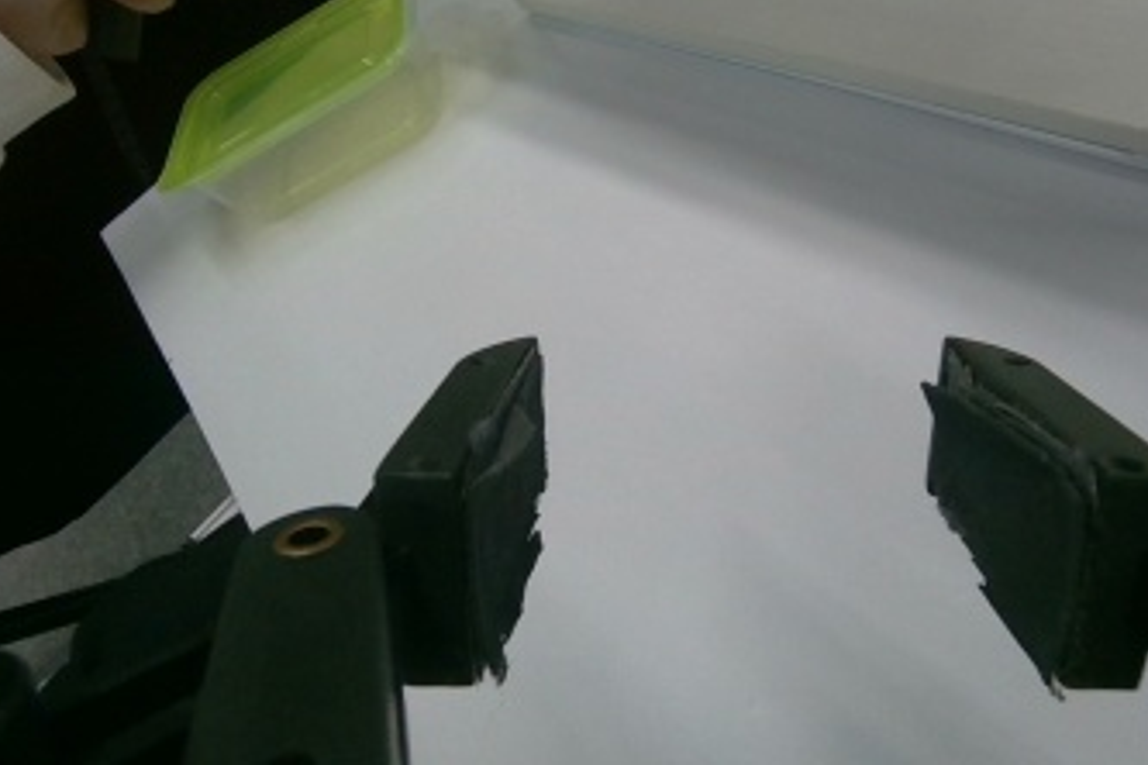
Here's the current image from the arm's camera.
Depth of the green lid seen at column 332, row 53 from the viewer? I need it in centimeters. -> 41.0 cm
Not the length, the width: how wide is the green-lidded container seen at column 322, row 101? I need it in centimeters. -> 14.4 cm
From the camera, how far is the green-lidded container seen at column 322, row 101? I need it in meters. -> 0.359 m
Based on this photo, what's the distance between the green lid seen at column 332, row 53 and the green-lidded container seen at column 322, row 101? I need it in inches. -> 2.7 in
